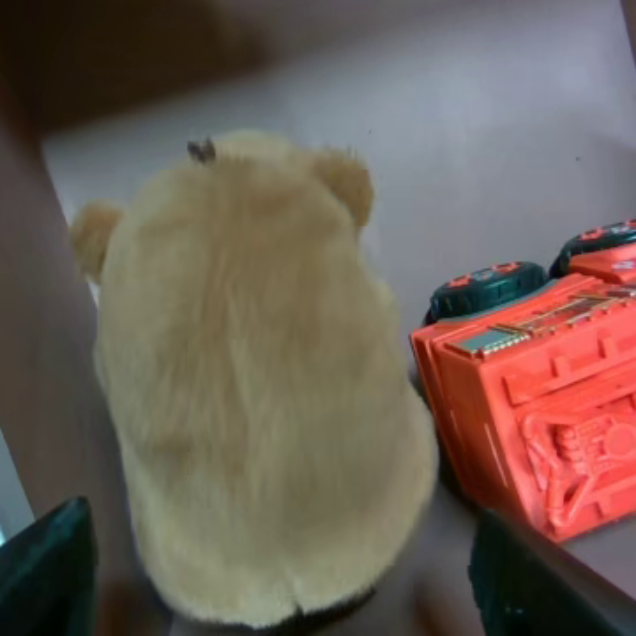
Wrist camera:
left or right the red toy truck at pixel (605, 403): Right.
